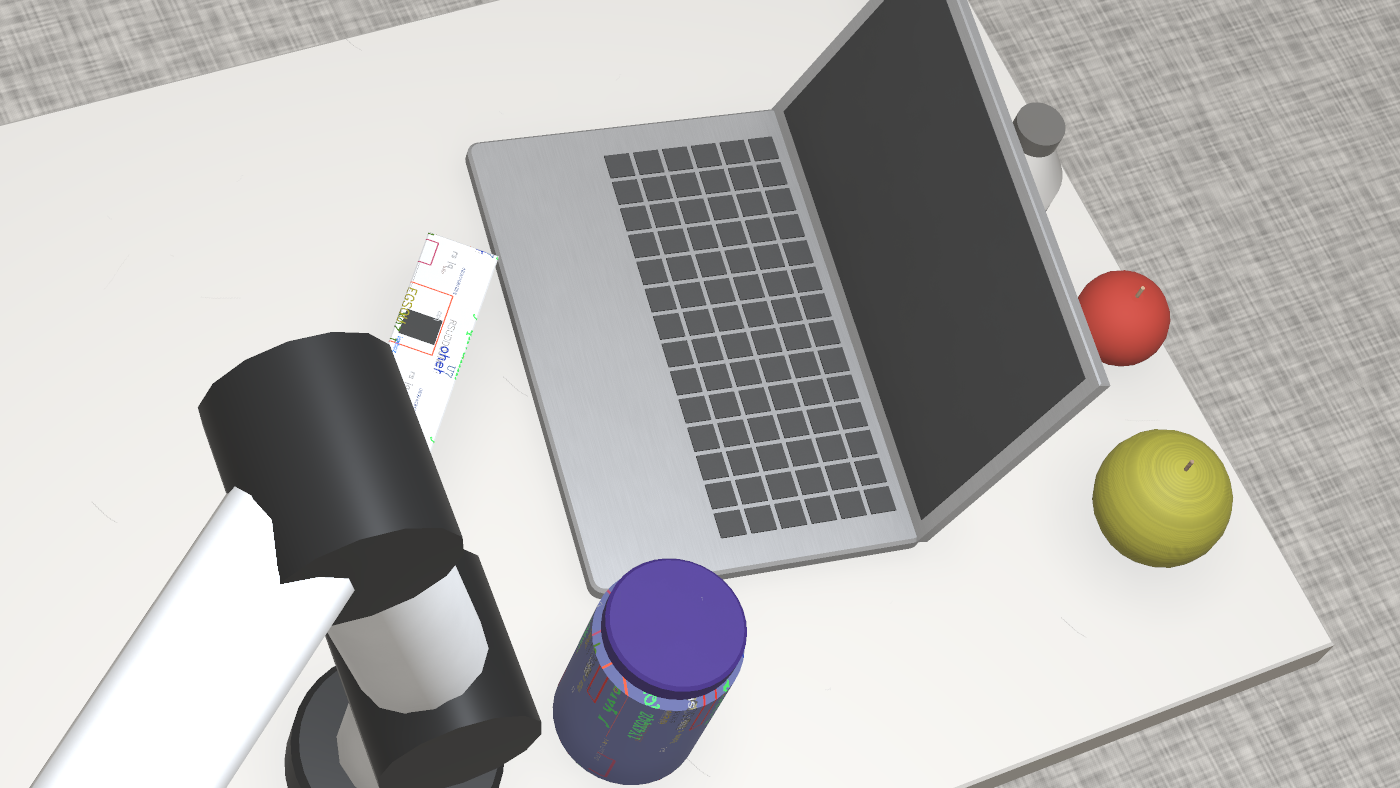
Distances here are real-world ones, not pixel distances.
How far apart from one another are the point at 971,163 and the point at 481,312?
0.304 m

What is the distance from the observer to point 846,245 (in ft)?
6.272

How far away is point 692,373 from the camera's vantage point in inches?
73.61

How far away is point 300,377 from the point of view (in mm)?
1318

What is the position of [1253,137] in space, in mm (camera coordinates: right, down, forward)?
(575, -267, 3271)

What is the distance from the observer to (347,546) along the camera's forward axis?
1.290 metres

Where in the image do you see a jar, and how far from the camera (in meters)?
(650, 671), 1.637 meters

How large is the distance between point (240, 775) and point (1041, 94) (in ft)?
5.659

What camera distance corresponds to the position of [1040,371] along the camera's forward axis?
1.759 m

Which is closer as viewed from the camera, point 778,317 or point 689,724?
point 689,724

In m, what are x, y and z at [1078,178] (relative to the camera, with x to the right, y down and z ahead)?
(0.384, -0.218, 3.192)

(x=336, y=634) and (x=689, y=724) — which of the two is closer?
(x=336, y=634)

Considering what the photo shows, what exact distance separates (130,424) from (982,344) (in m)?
0.487

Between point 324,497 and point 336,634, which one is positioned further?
point 336,634

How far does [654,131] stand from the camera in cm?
194.8

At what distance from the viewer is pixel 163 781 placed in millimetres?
1273

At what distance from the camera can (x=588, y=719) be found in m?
1.698

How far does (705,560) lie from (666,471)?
0.060 m
